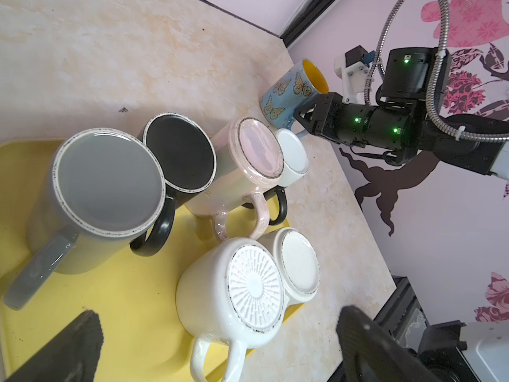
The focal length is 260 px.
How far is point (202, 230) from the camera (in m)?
0.350
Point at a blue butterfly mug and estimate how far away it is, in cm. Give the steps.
Position in the image: (302, 84)
Edge pixels: (278, 80), (304, 106)
Span in the image = √((304 − 278)² + (106 − 80)²) = 37 px
Physical span ≈ 7.0 cm
Depth = focal length × physical span / span in the image = 260 × 7.0 / 37 = 49.2 cm
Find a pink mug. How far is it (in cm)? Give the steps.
Position in the image: (247, 146)
Edge pixels: (217, 238), (263, 123)
Span in the image = √((263 − 217)² + (238 − 123)²) = 124 px
Physical span ≈ 14.4 cm
Depth = focal length × physical span / span in the image = 260 × 14.4 / 124 = 30.2 cm
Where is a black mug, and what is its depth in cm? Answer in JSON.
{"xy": [178, 143], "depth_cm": 25.3}
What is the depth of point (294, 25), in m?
0.827
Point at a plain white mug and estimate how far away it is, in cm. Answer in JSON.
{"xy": [231, 292], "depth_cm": 23.2}
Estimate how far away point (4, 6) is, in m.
0.303
